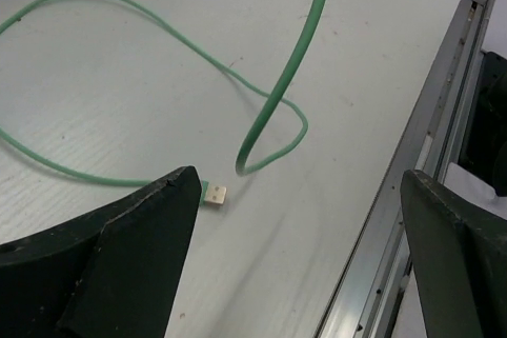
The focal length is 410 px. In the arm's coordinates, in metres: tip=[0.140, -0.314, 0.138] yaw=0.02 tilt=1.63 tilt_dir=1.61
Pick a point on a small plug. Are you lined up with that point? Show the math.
Small plug: pixel (214, 194)
Spot straight below the gripper: (233, 300)
Gap right in the image ~ -0.023 m
Gap up in the image ~ 0.064 m
Image right, in the arm's axes = (cos(yaw), sin(yaw)) = (cos(0.02), sin(0.02)) = (1.000, 0.020)
Image up, in the arm's axes = (-sin(yaw), cos(yaw)) = (-0.020, 1.000)
Move = gap right * image right + gap up * image up = -0.023 * (1.000, 0.020) + 0.064 * (-0.020, 1.000) = (-0.024, 0.064) m
New position = tip + move = (0.140, -0.314) + (-0.024, 0.064) = (0.116, -0.250) m
Length of the move = sqrt((-0.024)**2 + 0.064**2) = 0.068 m
Lined up (within 0.02 m)? 0.068 >= 0.02, so no
